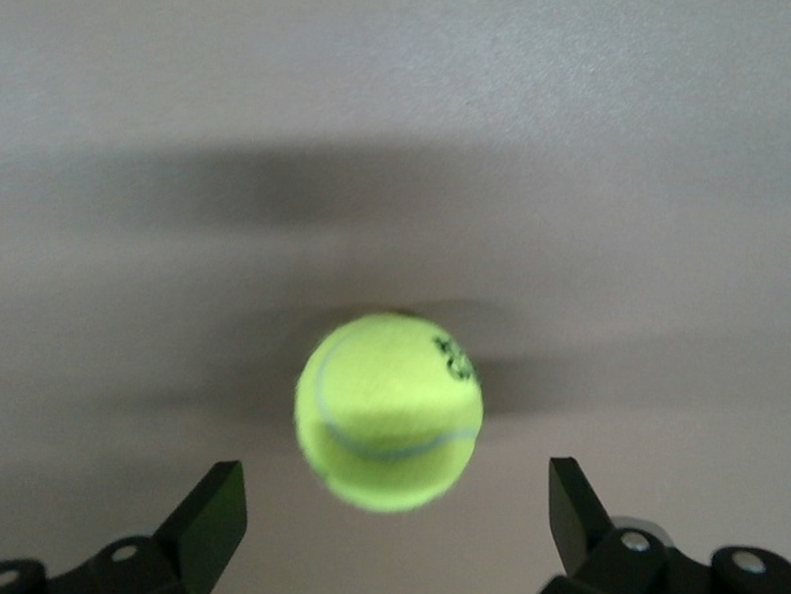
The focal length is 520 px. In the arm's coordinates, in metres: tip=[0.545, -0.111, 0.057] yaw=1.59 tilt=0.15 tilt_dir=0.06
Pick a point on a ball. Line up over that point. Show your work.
Ball: at (389, 398)
Spot straight below the gripper: (399, 457)
Gap right in the picture ≈ -0.003 m
Gap up in the picture ≈ 0.020 m
Picture right, in the arm's axes = (cos(yaw), sin(yaw)) = (cos(1.59), sin(1.59)) = (-0.019, 1.000)
Picture up, in the arm's axes = (-sin(yaw), cos(yaw)) = (-1.000, -0.019)
Move = gap right * picture right + gap up * picture up = -0.003 * (-0.019, 1.000) + 0.020 * (-1.000, -0.019) = (-0.020, -0.003) m
New position = tip + move = (0.545, -0.111) + (-0.020, -0.003) = (0.525, -0.114) m
Length of the move = sqrt((-0.020)^2 + (-0.003)^2) = 0.02022 m
Lined up before moving (within 0.02 m)? 0.02022 >= 0.02, so no
